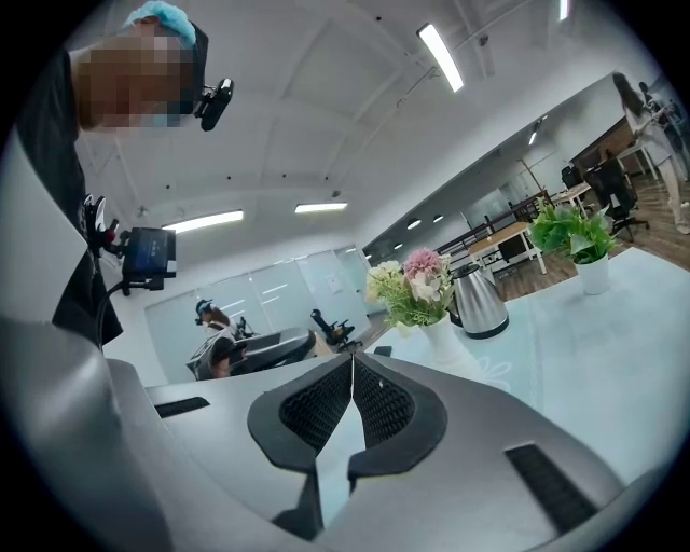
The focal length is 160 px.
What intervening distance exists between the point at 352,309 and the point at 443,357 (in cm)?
388.5

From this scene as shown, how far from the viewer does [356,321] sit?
3.98 metres

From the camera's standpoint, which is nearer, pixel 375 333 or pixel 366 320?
pixel 375 333

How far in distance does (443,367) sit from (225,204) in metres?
3.89

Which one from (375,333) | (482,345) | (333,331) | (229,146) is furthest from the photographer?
(375,333)

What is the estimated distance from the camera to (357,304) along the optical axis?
13.828 ft

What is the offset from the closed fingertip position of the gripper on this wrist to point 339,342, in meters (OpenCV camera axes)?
(-0.236, 1.267, 2.982)

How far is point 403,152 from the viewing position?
3075 mm

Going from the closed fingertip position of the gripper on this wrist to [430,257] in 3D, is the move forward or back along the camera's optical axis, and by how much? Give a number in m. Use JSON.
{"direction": "forward", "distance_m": 0.162}

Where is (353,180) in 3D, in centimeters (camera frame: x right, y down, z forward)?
(4.6, -253.2, 397.0)

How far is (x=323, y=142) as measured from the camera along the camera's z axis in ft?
8.37

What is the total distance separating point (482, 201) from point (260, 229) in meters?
5.63

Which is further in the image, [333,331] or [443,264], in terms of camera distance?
[333,331]

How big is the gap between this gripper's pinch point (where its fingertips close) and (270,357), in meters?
0.09

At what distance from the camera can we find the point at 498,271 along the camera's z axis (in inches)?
101.62

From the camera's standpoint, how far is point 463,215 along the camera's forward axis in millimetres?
3777

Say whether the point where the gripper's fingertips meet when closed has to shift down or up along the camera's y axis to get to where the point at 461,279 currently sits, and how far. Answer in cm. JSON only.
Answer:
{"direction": "up", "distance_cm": 4.1}

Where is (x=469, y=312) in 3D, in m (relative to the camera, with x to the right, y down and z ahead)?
(0.362, 0.112, 0.430)

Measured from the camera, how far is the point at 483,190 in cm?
318.4

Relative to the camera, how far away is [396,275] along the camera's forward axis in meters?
0.26

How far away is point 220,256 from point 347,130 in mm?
3559

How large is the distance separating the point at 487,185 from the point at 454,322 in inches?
183.28

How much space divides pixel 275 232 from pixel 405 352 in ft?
13.38

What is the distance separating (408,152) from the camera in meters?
3.02

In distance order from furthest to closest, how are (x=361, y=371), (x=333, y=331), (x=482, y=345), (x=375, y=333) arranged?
(x=375, y=333)
(x=333, y=331)
(x=482, y=345)
(x=361, y=371)

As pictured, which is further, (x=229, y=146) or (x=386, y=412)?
(x=229, y=146)

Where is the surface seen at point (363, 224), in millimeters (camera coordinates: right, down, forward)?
(376, -1531, 4752)
